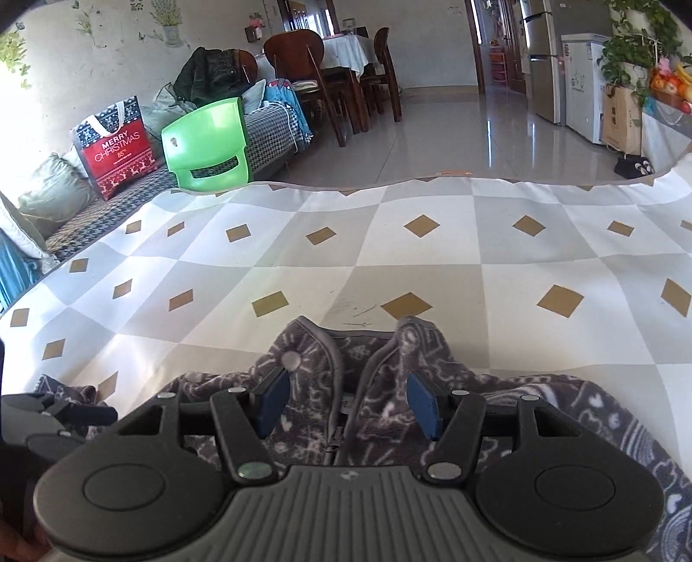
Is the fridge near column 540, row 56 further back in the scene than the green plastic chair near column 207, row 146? yes
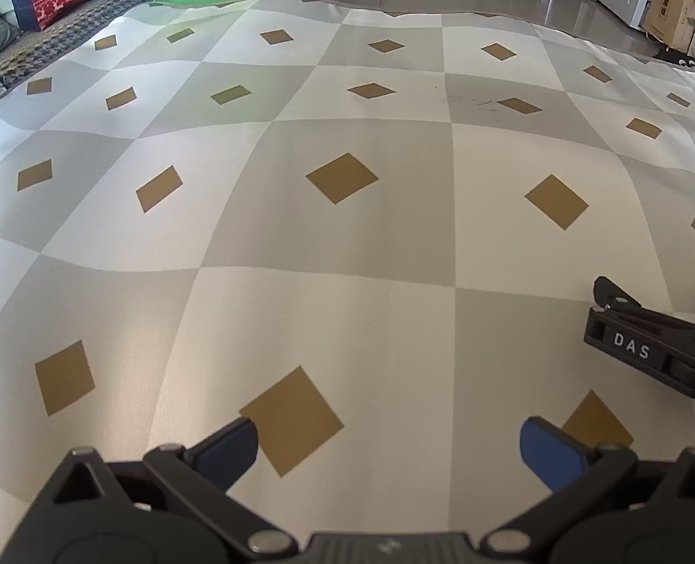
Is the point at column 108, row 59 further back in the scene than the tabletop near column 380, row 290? yes
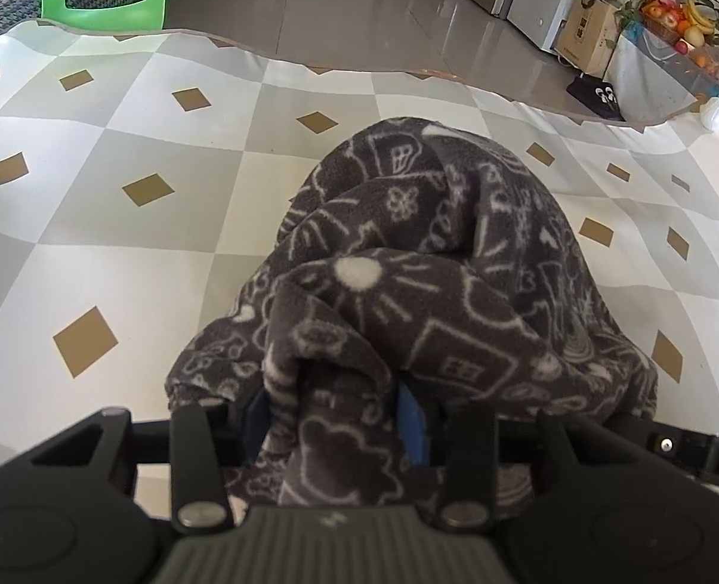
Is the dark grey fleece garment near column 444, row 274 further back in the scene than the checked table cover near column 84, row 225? no
